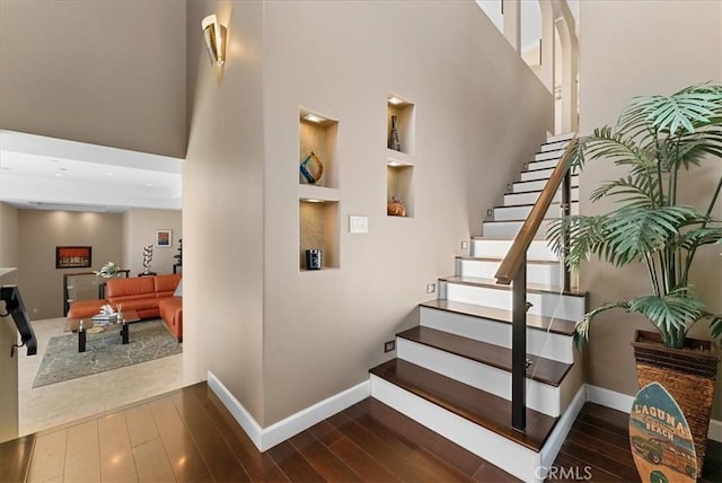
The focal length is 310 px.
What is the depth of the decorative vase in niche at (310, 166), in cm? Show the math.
Edges: (311, 151), (311, 184)
True size: about 22.5 cm
Size in the image = 184 - 151 = 33 px
Distance = focal length * true size / size in the image = 310 * 22.5 / 33 = 211.4 cm
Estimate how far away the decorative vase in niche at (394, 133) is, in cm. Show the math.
Edges: (391, 115), (396, 151)
True size: about 30.5 cm
Size in the image = sqrt((396 - 391)^2 + (151 - 115)^2) = 36 px
Distance = focal length * true size / size in the image = 310 * 30.5 / 36 = 262.6 cm
